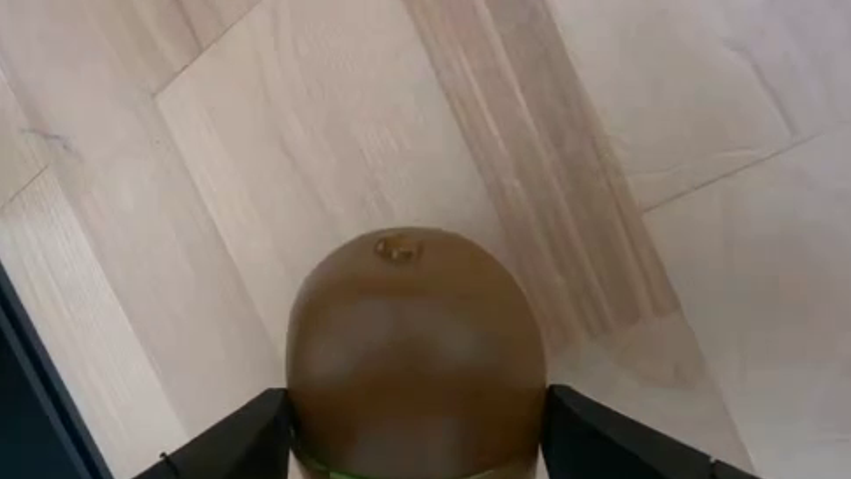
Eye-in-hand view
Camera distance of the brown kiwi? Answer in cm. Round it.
10 centimetres
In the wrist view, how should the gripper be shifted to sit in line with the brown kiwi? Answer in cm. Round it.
0 centimetres left / 1 centimetre up
